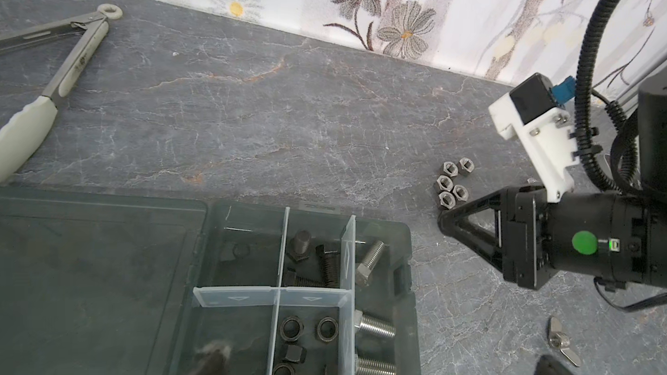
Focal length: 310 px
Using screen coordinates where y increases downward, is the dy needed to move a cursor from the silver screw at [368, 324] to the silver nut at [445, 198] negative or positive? negative
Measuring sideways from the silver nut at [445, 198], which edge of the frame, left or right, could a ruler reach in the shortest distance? right
